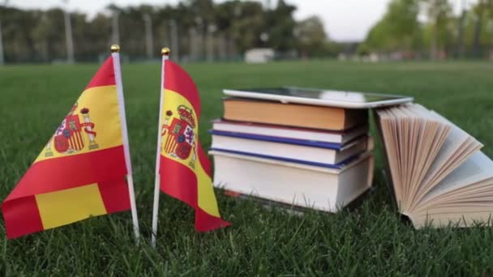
From the look of it, the brown book near (293, 113) is 87.4 centimetres from the camera.
The photo places the blue book near (291, 148) at a depth of 86.9 centimetres.
The white book near (293, 180) appears at a camera distance of 88.0 centimetres.
The 3D distance between the open book near (435, 168) and the blue book near (291, 148) comes to 18.5 centimetres.
